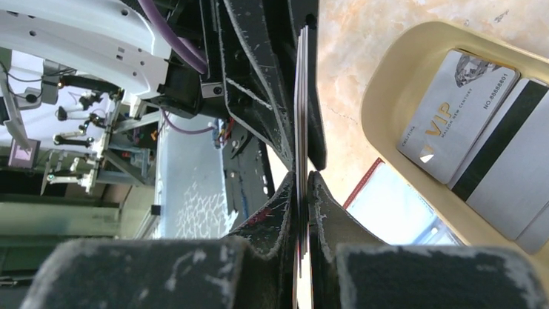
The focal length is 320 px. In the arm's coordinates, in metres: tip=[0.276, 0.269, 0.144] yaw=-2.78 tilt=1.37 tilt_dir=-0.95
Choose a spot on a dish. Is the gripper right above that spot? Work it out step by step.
Dish: at (378, 95)
Spot straight below the gripper: (415, 198)
Offset right in the picture ≈ -0.030 m
Offset up in the picture ≈ 0.088 m
Picture right, in the arm's axes = (cos(yaw), sin(yaw)) = (cos(-2.78), sin(-2.78)) = (-0.935, -0.354)
Picture up, in the arm's axes = (-sin(yaw), cos(yaw)) = (0.354, -0.935)
Move = offset right × picture right + offset up × picture up = -0.030 × (-0.935, -0.354) + 0.088 × (0.354, -0.935) = (0.059, -0.072) m
Target = tip + move = (0.276, 0.269) + (0.059, -0.072) = (0.335, 0.197) m
Length of the move = √(0.059² + (-0.072)²) = 0.093 m
Lined up (within 0.02 m)? 0.093 ≥ 0.02, so no
